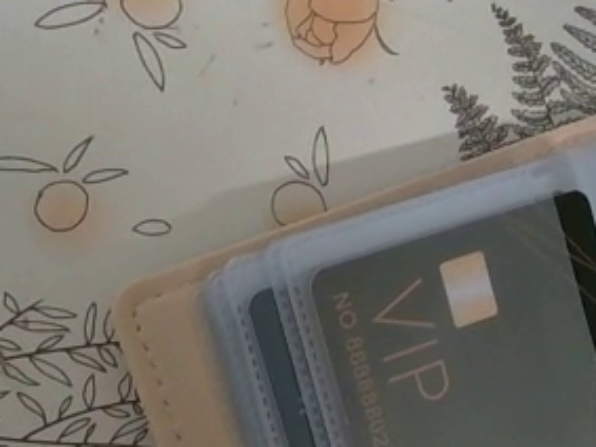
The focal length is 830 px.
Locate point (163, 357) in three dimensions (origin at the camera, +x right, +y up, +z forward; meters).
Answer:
(-0.021, -0.020, 0.125)

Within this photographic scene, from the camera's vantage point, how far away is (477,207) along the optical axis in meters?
0.139

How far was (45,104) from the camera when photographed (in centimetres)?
13.2

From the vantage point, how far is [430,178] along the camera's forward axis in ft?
0.481

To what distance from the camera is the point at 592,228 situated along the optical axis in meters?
0.145

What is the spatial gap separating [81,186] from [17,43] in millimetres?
25

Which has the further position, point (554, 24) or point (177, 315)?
point (554, 24)

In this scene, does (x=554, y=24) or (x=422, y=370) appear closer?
(x=422, y=370)

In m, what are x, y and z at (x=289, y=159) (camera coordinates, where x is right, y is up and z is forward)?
(-0.002, 0.011, 0.143)

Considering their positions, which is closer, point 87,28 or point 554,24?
point 87,28

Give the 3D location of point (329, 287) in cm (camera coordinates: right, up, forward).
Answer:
(0.5, -1.0, 12.9)

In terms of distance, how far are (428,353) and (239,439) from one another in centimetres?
3.3

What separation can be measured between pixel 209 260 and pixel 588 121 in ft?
0.263

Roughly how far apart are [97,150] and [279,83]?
0.109 feet

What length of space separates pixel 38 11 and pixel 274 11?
0.039m

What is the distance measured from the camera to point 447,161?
15.3 centimetres

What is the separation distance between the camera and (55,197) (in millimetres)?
131

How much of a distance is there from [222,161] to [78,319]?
0.115 ft

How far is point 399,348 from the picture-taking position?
132 millimetres

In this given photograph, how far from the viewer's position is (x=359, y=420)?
129 millimetres

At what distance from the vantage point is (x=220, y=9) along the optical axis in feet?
0.465
